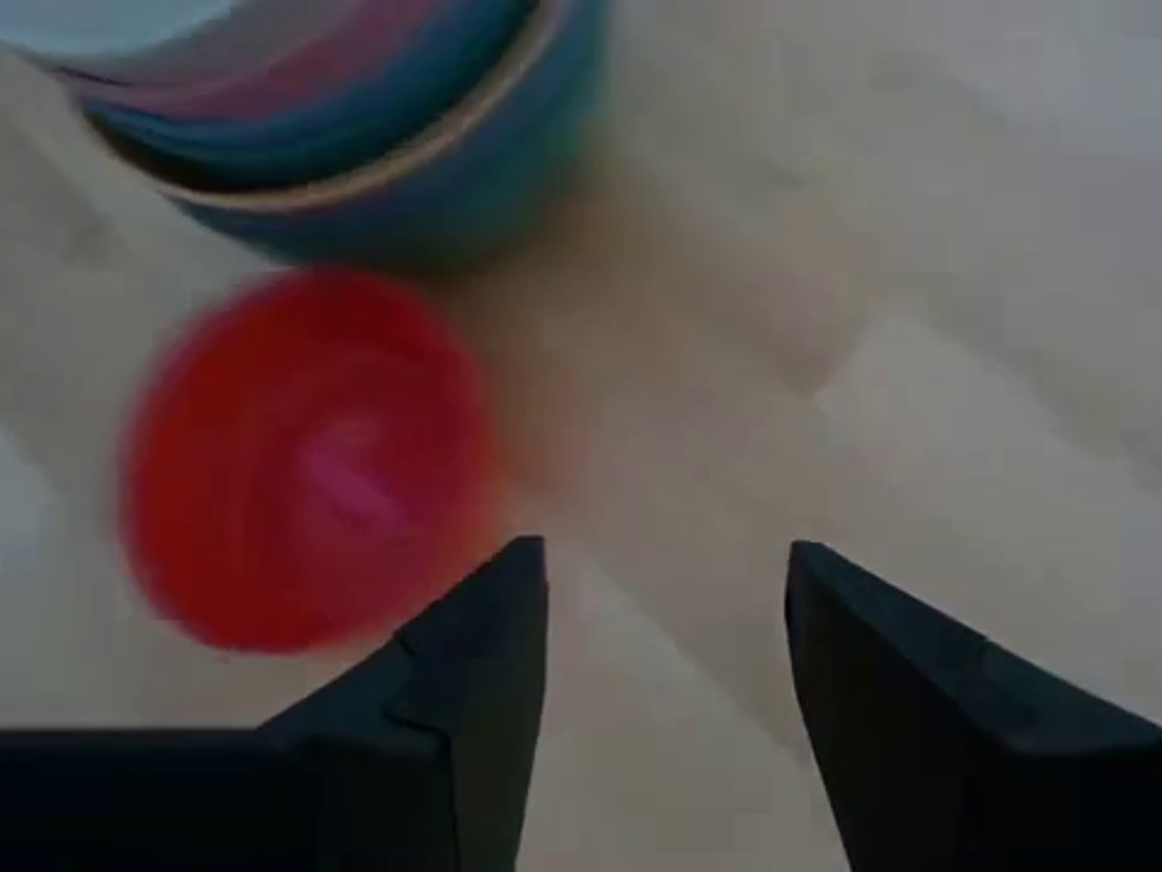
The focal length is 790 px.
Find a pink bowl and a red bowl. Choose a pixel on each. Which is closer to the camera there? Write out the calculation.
Pink bowl: at (361, 44), depth ≈ 17.6 cm
Red bowl: at (313, 483), depth ≈ 27.9 cm
Depths: 17.6 < 27.9
Closer: pink bowl
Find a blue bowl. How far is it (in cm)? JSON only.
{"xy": [318, 141], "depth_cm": 19.7}
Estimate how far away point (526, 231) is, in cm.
29.4
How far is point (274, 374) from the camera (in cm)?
28.1
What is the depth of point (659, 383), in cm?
26.7
